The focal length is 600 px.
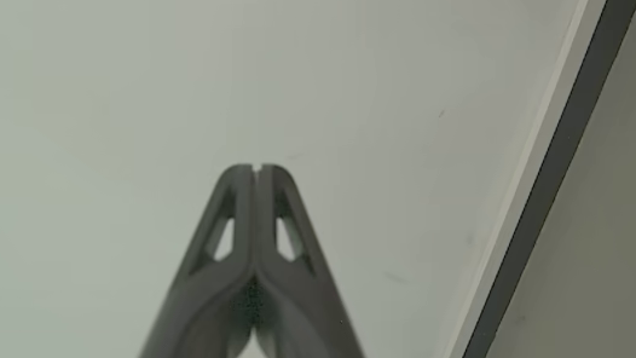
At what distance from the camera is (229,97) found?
695 millimetres

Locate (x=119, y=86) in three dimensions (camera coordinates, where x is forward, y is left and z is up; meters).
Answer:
(0.665, 0.232, 0.108)

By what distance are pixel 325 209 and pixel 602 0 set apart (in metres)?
0.41

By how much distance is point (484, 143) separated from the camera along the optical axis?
785 mm

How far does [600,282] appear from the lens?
2.507 ft

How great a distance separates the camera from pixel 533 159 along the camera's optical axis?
31.38 inches

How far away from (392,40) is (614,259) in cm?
37.6

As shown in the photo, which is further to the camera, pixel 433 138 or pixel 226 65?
pixel 433 138

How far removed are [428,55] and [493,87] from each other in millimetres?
99

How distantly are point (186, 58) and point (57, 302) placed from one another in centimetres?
43.2

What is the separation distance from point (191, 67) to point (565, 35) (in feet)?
1.44

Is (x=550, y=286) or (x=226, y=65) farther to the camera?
(x=550, y=286)

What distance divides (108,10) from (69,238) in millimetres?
330

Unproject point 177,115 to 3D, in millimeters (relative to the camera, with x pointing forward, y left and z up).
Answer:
(698, 171, 77)

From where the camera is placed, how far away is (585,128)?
79.2 cm

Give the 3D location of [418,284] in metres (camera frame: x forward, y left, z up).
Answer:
(0.913, -0.147, -0.157)

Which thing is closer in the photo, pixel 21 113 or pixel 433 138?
pixel 21 113

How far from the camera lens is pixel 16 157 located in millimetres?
699

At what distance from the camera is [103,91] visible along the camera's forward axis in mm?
666

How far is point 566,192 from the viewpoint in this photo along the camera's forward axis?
834 millimetres

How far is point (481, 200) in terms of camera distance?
836mm
